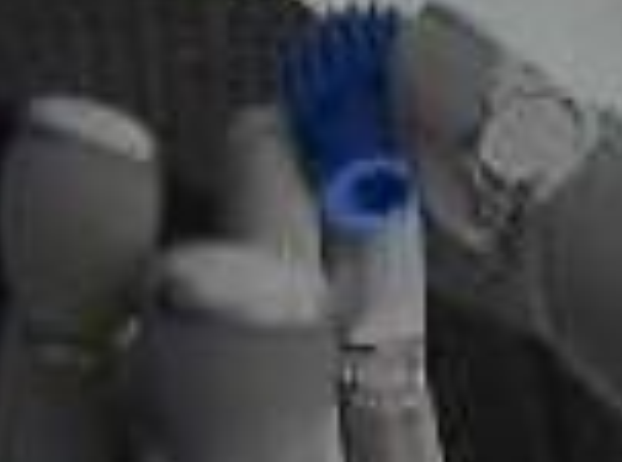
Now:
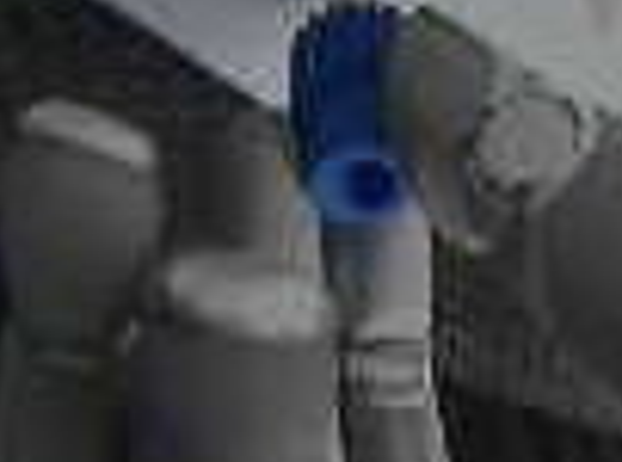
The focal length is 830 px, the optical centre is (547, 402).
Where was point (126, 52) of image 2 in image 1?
out of view
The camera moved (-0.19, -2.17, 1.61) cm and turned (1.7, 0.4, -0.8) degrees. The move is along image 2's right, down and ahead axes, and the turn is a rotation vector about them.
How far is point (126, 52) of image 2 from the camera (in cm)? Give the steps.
Match in image 1: out of view, so can't triangulate
Depth ≈ 13.9 cm
